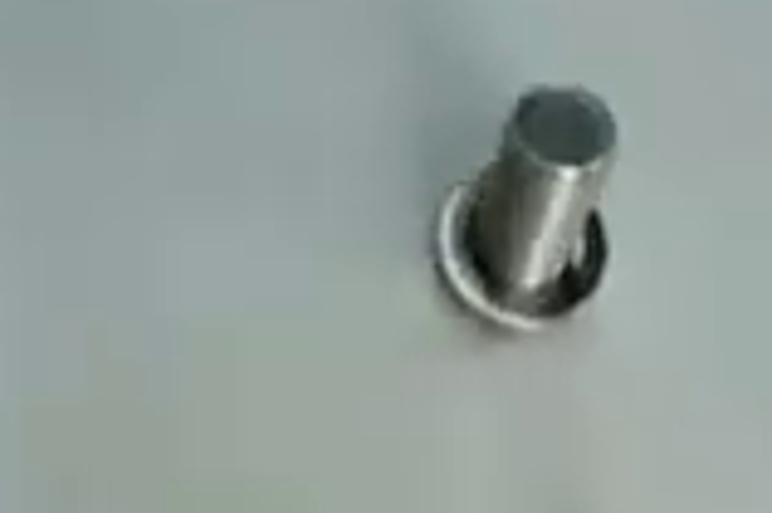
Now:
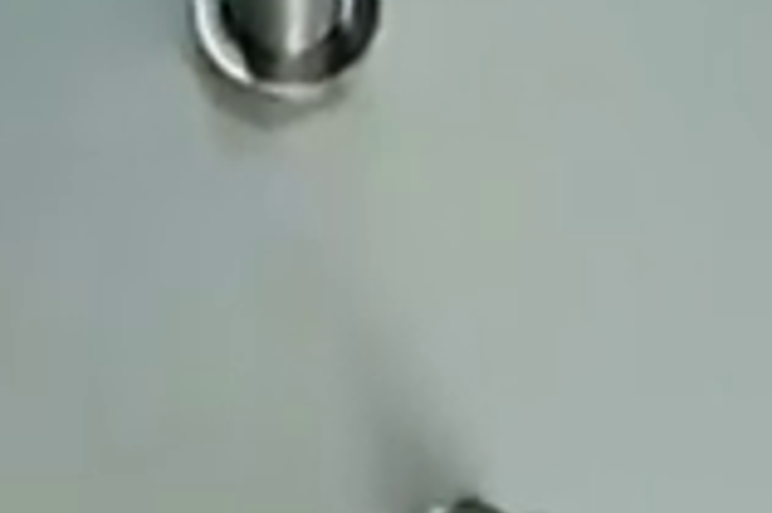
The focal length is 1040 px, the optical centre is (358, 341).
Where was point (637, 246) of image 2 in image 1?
out of view
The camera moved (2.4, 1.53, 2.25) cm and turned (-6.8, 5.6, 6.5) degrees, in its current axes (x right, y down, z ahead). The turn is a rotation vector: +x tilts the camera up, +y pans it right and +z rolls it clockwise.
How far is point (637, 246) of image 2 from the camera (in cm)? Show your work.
In image 1: out of view, so can't triangulate
Depth ≈ 20.3 cm
